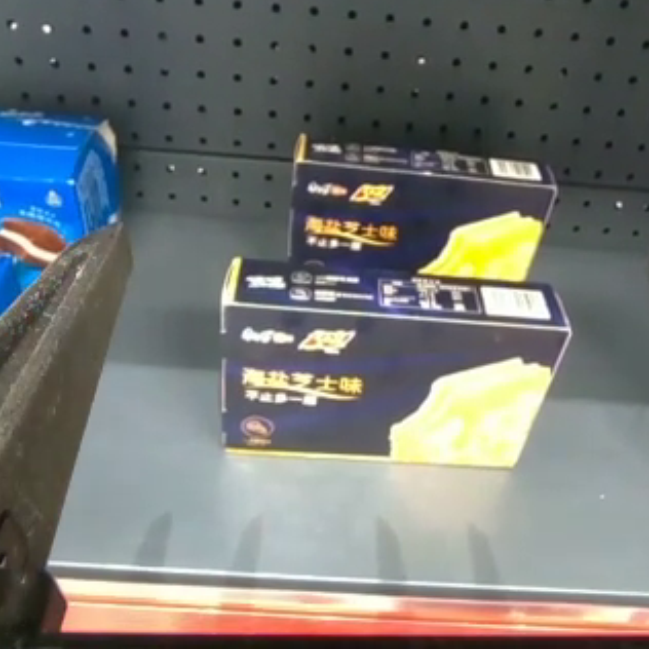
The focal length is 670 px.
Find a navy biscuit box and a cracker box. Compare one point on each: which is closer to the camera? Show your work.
Navy biscuit box: at (389, 364), depth ≈ 31.8 cm
Cracker box: at (440, 214), depth ≈ 41.5 cm
Comparison: 31.8 < 41.5
Answer: navy biscuit box
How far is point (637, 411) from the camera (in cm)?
40.9
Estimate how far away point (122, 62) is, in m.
0.48
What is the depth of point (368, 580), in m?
0.31
